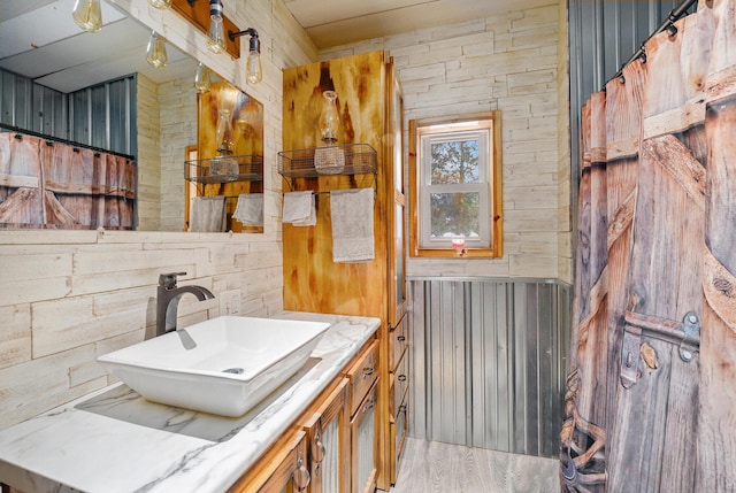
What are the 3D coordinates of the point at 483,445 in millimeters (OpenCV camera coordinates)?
(730, 1256, 2010)

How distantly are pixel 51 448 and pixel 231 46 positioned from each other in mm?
1486

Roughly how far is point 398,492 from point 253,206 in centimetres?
165

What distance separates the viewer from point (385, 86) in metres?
1.68

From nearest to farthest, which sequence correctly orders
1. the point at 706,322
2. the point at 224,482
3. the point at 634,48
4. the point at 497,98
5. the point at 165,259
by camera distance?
the point at 224,482 < the point at 706,322 < the point at 165,259 < the point at 634,48 < the point at 497,98

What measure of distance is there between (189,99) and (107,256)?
63 centimetres

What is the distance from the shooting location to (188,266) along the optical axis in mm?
1155

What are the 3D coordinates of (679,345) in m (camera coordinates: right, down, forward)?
(0.82, 0.26, 0.84)

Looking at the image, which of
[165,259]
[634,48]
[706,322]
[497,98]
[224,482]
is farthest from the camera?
[497,98]

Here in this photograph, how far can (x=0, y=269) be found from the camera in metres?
0.68

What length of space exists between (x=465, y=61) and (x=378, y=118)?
879mm

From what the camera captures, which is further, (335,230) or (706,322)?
(335,230)

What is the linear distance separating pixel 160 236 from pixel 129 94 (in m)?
0.43

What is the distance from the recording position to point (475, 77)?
2.03 metres

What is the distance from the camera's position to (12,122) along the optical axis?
0.69m

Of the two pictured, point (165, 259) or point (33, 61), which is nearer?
point (33, 61)

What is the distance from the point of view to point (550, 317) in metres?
1.91

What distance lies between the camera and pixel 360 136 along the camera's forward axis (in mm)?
1678

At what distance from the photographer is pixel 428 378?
2.10m

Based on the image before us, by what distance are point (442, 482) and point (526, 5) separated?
2.79 metres

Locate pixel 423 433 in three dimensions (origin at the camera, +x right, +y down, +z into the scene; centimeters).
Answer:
(37, 124, 211)

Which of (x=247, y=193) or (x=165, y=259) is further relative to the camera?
(x=247, y=193)

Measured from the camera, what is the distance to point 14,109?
70cm
